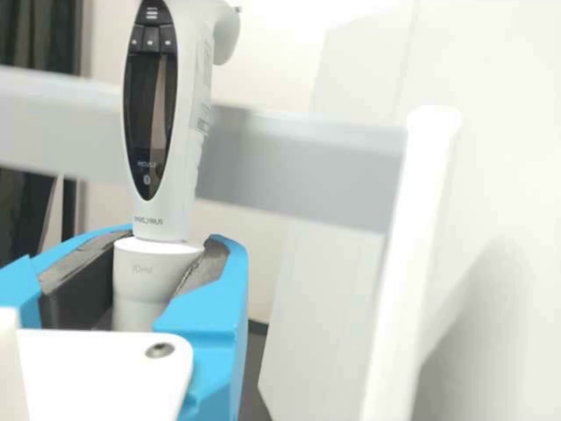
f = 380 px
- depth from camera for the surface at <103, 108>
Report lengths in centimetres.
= 19.2
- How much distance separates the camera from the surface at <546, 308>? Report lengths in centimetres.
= 18.5
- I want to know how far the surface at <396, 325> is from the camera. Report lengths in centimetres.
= 16.6
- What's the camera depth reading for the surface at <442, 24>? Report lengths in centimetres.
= 25.3
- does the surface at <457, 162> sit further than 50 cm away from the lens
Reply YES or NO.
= NO.
